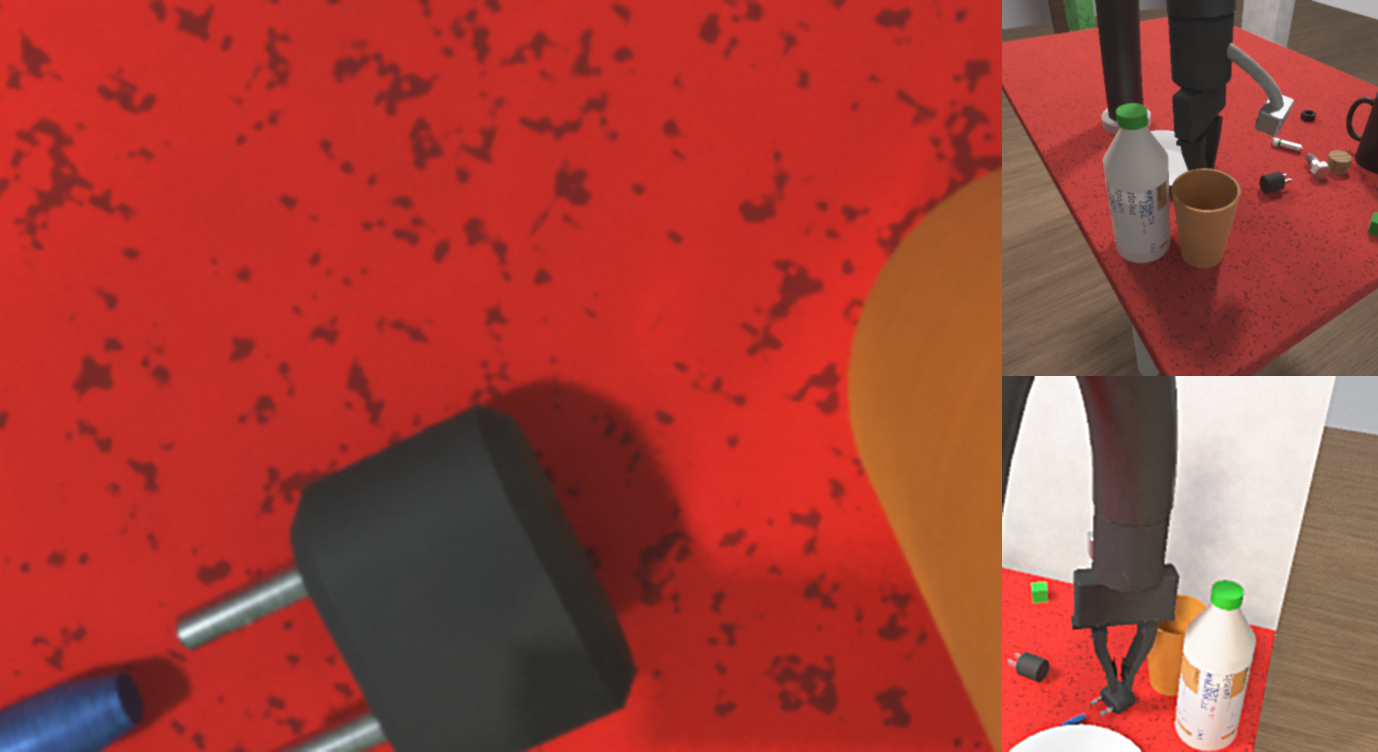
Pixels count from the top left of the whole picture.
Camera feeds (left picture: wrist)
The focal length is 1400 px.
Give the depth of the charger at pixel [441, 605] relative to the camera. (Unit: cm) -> 14.6
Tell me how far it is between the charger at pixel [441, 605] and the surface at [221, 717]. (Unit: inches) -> 1.6
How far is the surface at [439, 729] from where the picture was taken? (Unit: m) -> 0.150
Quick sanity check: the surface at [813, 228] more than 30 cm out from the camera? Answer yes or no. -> no
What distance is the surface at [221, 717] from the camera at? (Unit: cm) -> 17.1
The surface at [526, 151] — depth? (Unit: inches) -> 6.0
